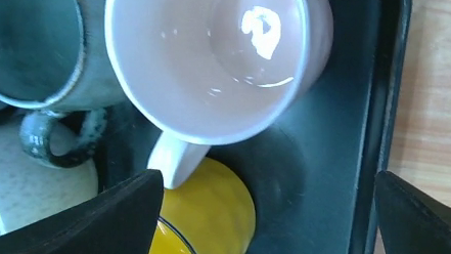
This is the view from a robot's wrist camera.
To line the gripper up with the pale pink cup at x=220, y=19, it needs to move 3.1cm left.
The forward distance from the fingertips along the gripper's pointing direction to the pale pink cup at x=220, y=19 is 11.7cm.
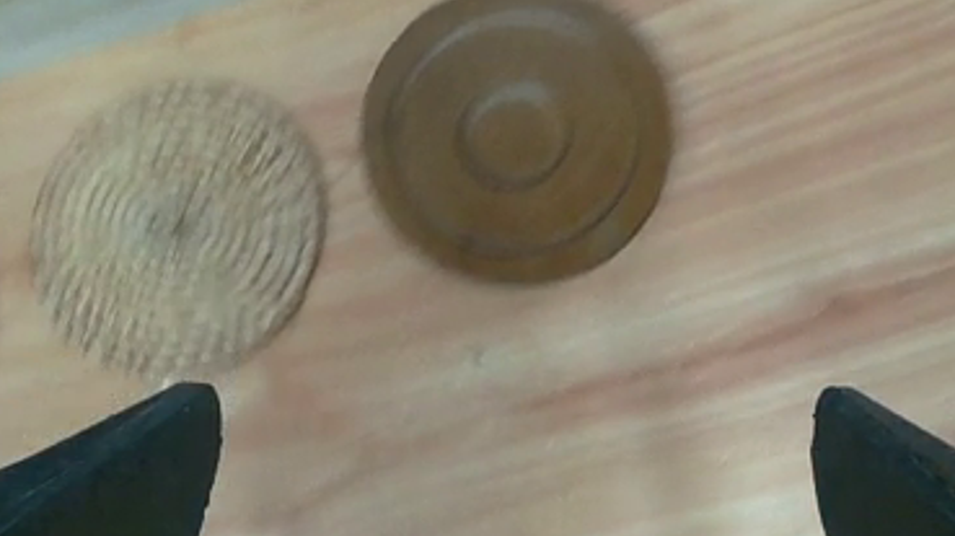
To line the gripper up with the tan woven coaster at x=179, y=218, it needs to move 12.7cm left.
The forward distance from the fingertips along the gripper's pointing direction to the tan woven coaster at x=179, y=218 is 16.8cm.
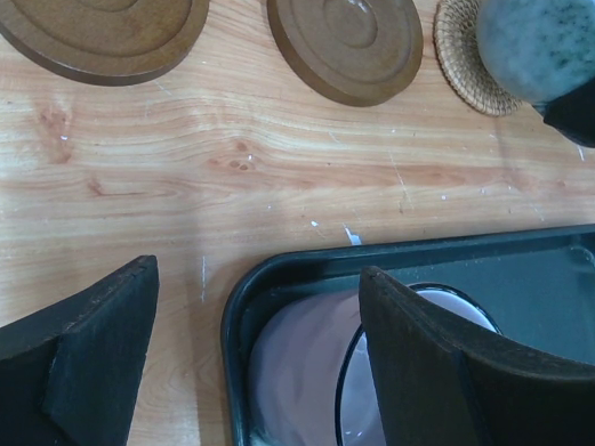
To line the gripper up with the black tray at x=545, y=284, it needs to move 20.7cm right.
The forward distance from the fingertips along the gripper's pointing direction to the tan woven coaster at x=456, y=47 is 21.8cm.
